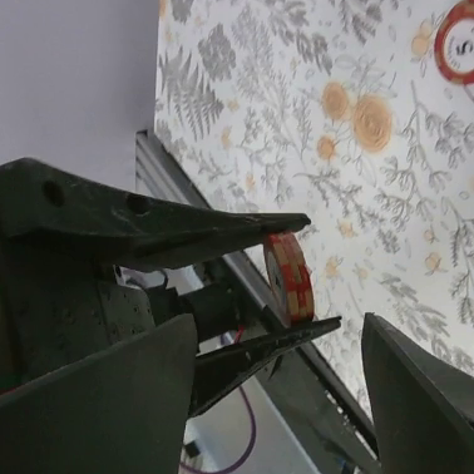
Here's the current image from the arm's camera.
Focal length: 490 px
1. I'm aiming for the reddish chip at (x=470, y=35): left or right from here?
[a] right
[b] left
a
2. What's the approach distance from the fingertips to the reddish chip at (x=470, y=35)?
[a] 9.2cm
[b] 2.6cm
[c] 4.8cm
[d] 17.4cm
d
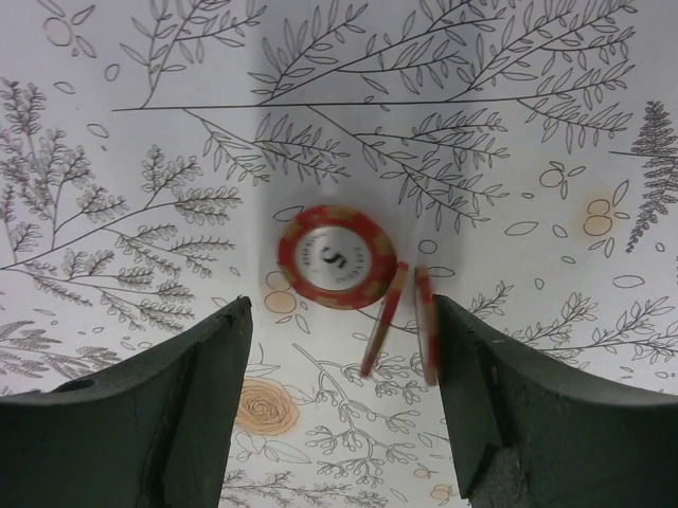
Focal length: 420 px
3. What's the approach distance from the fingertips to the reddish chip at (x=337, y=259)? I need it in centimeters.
1.2cm
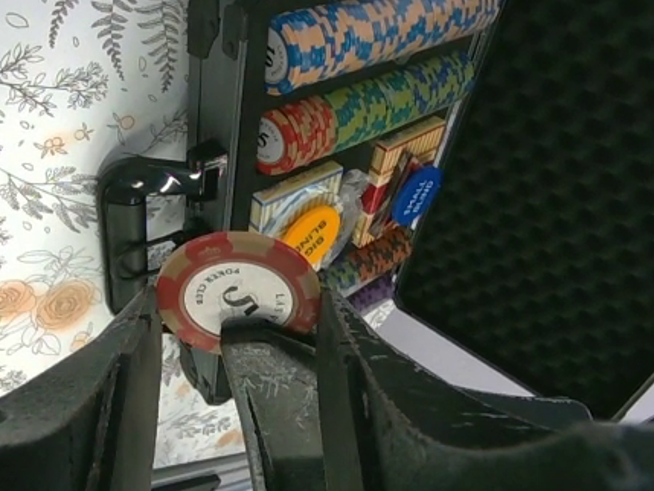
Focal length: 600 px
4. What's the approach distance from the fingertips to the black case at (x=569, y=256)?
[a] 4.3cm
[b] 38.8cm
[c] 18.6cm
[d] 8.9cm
c
